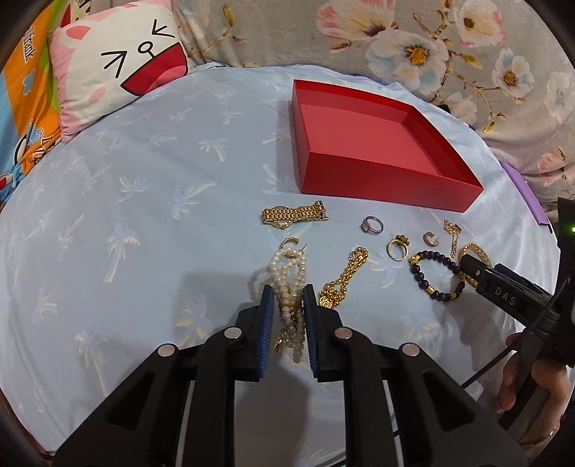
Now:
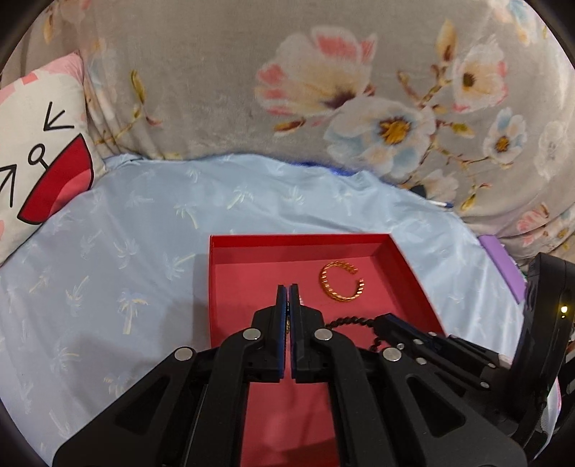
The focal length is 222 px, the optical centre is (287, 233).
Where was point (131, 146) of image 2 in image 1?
[216, 57]
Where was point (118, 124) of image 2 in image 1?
[207, 41]
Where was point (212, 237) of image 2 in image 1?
[295, 80]
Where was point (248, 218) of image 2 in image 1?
hidden
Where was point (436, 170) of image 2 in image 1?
[456, 92]
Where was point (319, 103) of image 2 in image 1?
[360, 32]
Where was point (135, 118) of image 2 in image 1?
[223, 37]
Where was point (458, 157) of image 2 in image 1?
[472, 84]
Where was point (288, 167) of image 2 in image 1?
[340, 74]
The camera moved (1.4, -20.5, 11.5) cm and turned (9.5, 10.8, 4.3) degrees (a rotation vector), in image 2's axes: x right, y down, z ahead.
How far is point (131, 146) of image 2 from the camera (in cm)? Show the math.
In image 1: (216, 57)
Lens distortion: too large to triangulate
Depth: about 35.2 cm
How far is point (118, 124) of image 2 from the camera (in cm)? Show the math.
In image 1: (207, 41)
Lens distortion: too large to triangulate
Depth: about 30.7 cm
